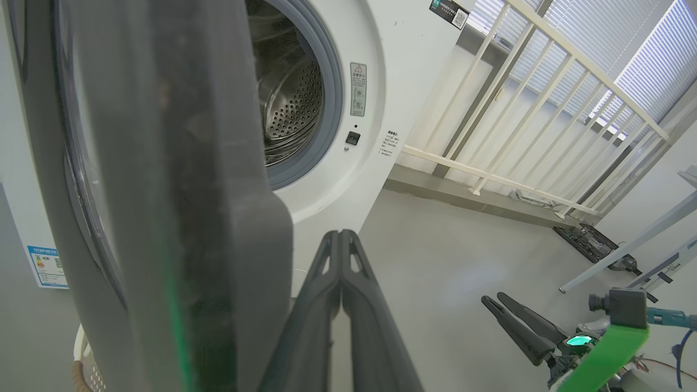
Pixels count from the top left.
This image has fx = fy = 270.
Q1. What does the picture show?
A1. A gripper points towards an open front-loading machine with a metal drum, with a pale railing, window blinds and another robotic gripper nearby.

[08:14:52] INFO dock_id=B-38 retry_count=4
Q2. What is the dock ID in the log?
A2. The dock ID is B-38.

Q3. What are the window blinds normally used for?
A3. They are used to control light and give privacy.

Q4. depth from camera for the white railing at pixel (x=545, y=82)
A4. approximately 1.42 meters

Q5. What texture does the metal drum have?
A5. The metal drum is dotted with small holes.

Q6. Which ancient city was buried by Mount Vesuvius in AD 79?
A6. Pompeii was buried by the eruption of Mount Vesuvius in AD 79.

